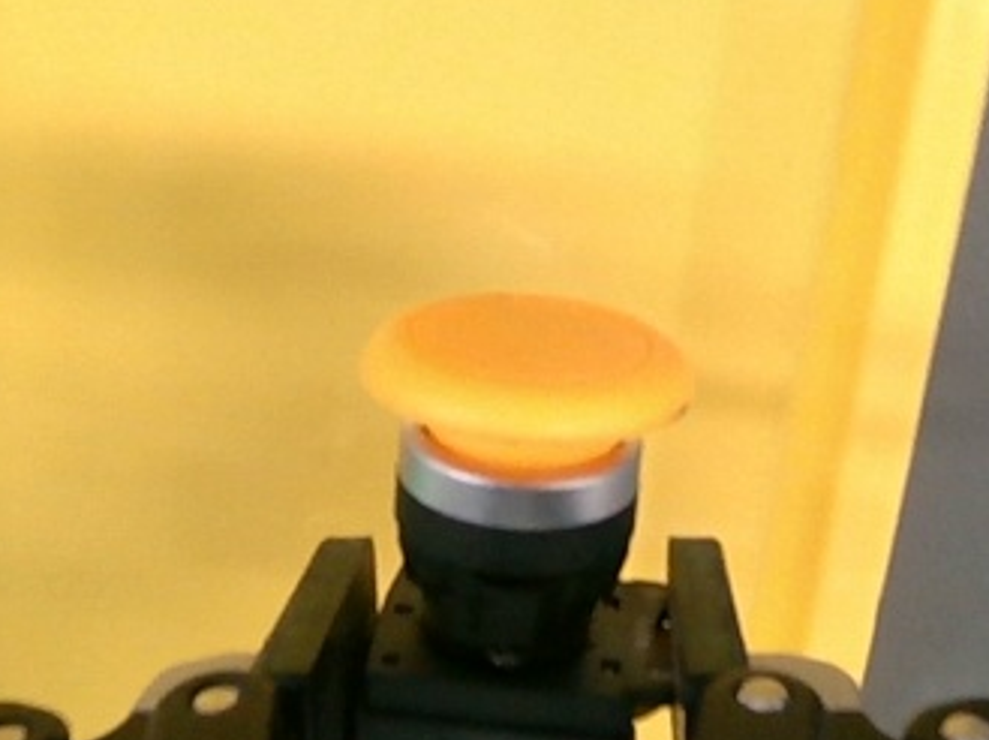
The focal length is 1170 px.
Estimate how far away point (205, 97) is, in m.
0.277
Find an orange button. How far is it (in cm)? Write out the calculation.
Location: (518, 383)
Opposite edges: (368, 386), (692, 386)
Size in pixels = 692 - 368 = 324 px
Actual size ~ 3.6 cm
Depth = focal length * actual size / size in pixels = 1170 * 3.6 / 324 = 13.0 cm
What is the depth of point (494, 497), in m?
0.122
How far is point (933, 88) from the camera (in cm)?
23.8
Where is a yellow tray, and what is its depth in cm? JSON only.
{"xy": [55, 85], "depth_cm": 27.8}
